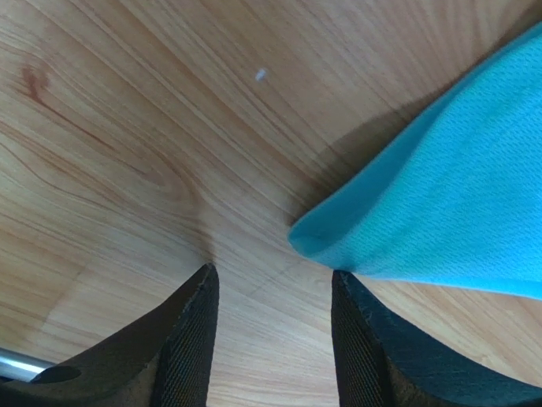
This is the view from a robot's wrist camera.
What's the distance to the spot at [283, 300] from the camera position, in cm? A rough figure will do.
Maybe 17 cm.
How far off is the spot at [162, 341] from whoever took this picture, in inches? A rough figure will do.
Somewhere near 3 in.
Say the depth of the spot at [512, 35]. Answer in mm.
The camera is 116 mm from the spot at [512, 35].
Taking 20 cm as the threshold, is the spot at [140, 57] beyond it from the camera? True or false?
False
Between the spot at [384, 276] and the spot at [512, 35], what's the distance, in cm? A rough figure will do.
About 7 cm.
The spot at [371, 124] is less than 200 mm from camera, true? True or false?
True
